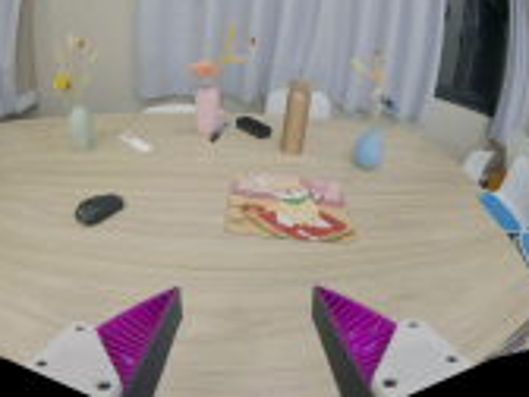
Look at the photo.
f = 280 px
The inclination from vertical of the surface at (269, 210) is 89 degrees.
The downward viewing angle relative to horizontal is 37 degrees.
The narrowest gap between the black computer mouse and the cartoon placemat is 8.4 in.
